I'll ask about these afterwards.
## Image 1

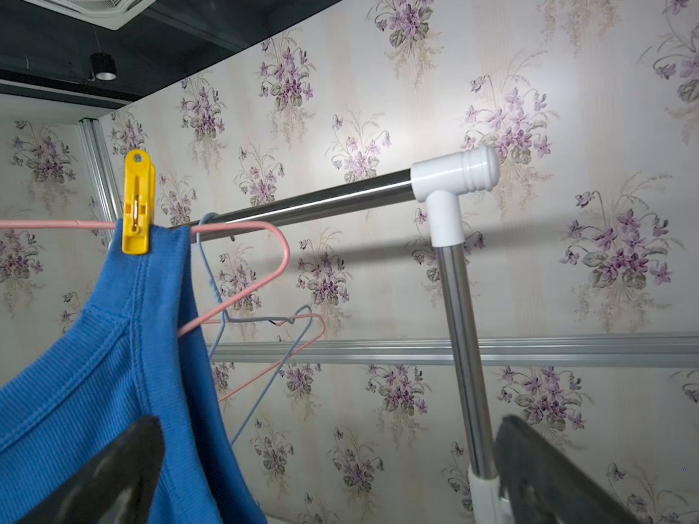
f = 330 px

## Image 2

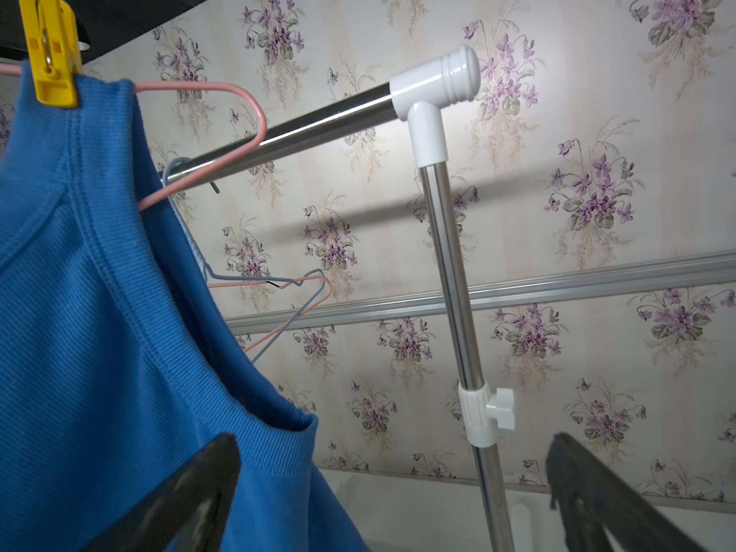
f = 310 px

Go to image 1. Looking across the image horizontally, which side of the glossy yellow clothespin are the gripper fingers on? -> right
